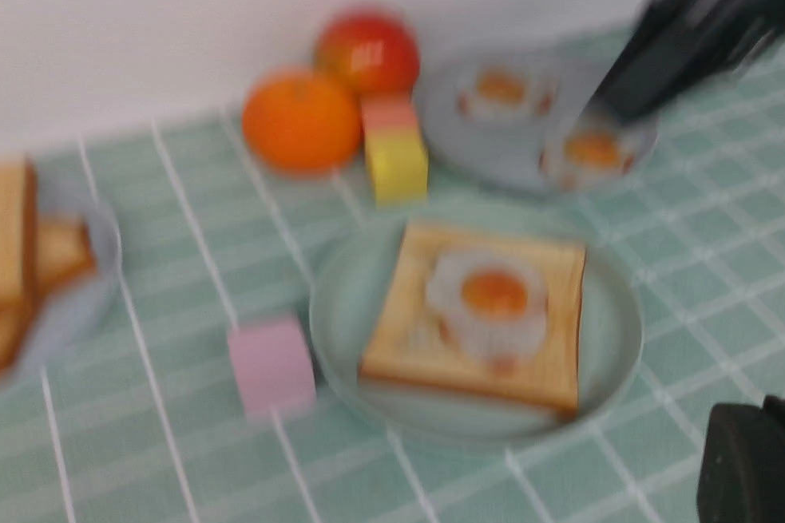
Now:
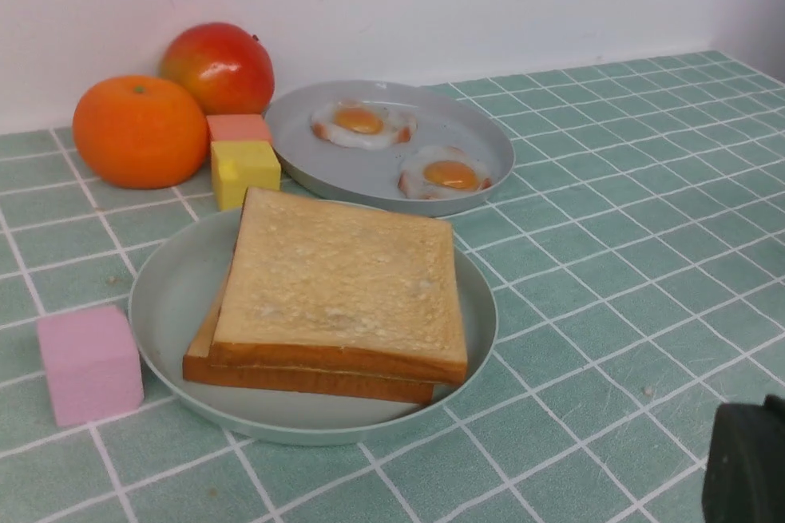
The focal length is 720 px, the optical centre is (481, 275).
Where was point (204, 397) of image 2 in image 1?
[372, 399]
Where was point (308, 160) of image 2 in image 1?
[453, 142]
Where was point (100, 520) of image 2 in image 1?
[285, 505]
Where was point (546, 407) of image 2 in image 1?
[678, 416]
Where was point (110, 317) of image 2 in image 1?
[287, 329]
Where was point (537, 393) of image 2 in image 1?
[671, 401]
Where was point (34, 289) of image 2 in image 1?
[223, 291]
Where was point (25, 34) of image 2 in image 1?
[199, 30]
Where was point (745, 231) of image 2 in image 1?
out of view
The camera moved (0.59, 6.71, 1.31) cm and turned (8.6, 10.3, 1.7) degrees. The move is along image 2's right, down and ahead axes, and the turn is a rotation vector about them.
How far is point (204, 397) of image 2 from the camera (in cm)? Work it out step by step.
Match in image 1: (372, 399)
Lens distortion: small
Corrected for the turn = (372, 399) rotated by (-8.6, -10.3, -1.7) degrees = (233, 528)
Shift in y = 528 − 397 = 131 px
Pixels from centre = 528 − 275 = 253 px
Depth = (focal length × move down − pixels from centre × move ahead) ÷ shift = (720 × 6.71 − 253 × 1.31) ÷ 131 = (4831.2 − 331.43) ÷ 131 = 4499.77 ÷ 131 = 34.3 cm
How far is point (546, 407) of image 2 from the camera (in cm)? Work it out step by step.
Match in image 1: (678, 416)
Lens distortion: small
Corrected for the turn = (678, 416) rotated by (-8.6, -10.3, -1.7) degrees = (555, 522)
Shift in y = 522 − 407 = 115 px
Pixels from centre = 522 − 275 = 247 px
Depth = (focal length × move down − pixels from centre × move ahead) ÷ shift = (720 × 6.71 − 247 × 1.31) ÷ 115 = (4831.2 − 323.57) ÷ 115 = 4507.63 ÷ 115 = 39.2 cm
